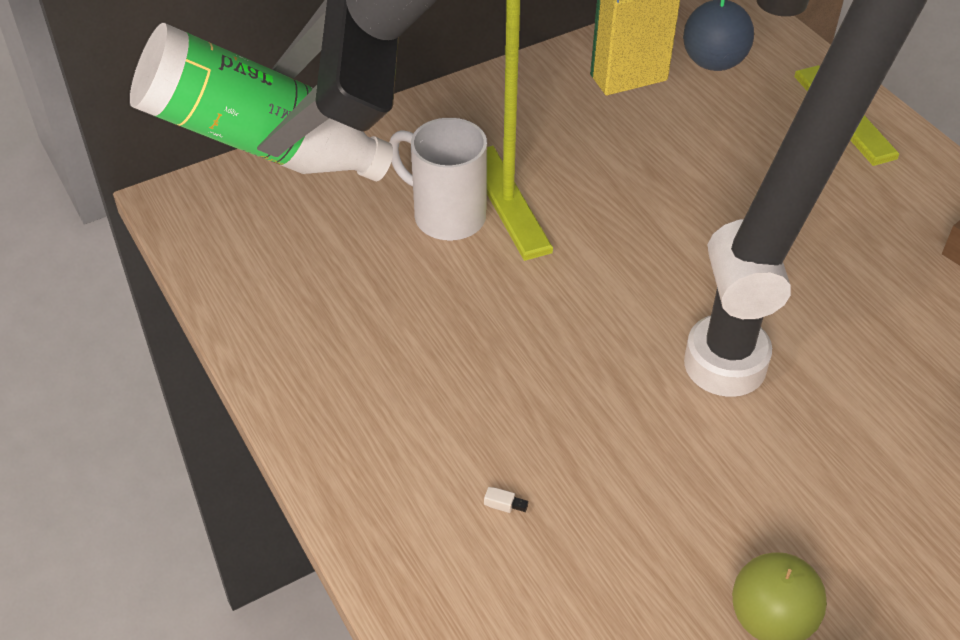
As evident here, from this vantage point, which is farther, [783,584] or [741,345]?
[741,345]

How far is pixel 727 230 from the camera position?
995mm

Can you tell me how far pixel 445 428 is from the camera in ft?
3.44

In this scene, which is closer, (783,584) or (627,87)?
(783,584)

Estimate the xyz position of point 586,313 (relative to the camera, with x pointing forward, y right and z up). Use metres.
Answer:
(1.135, 0.099, 0.006)

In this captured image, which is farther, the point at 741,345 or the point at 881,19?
the point at 741,345

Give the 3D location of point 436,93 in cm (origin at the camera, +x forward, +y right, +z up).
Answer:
(134.9, -4.8, 25.1)

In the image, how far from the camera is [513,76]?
1104 mm

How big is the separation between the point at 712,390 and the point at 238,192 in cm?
52.0

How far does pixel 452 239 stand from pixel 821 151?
0.42m

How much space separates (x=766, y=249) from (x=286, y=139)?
38.5 cm

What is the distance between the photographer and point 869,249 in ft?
3.91

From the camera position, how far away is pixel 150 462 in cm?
208.3

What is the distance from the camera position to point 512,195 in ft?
3.99

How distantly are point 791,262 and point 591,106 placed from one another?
0.30m

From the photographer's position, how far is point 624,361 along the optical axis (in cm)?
109.7

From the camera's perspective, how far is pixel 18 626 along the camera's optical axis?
188.1 cm
